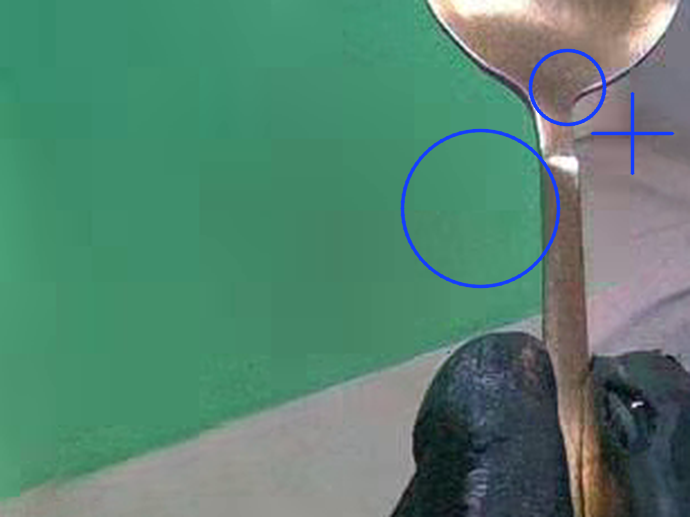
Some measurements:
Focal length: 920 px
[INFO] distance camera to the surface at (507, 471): 2.7 in
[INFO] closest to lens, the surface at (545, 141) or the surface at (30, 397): the surface at (545, 141)
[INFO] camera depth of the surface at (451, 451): 2.9 in
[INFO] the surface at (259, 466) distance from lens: 15.4 in
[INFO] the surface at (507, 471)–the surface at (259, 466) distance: 13.2 in
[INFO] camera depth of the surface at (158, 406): 15.5 in
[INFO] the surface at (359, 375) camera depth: 16.3 in
